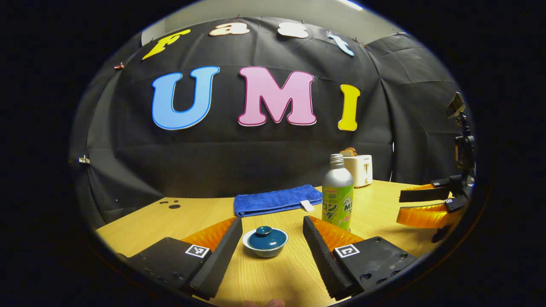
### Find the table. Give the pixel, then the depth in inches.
column 383, row 212, 11 in

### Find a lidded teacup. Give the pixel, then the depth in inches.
column 265, row 241, 7 in

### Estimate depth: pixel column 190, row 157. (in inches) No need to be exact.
20 in

